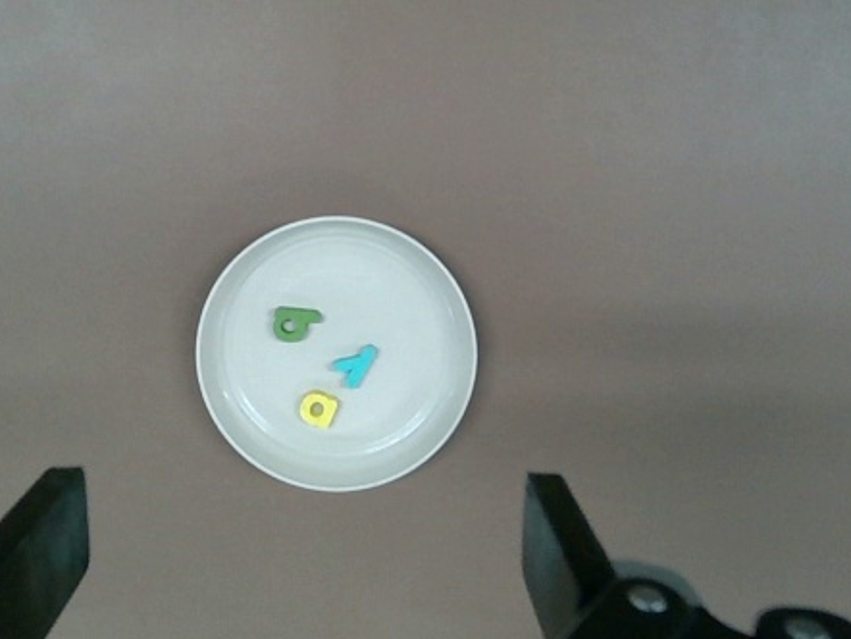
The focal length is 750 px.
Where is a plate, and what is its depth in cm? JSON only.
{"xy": [337, 393], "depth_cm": 54.7}
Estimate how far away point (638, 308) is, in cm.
54.0
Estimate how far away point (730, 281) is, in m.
0.536
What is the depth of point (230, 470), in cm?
56.1
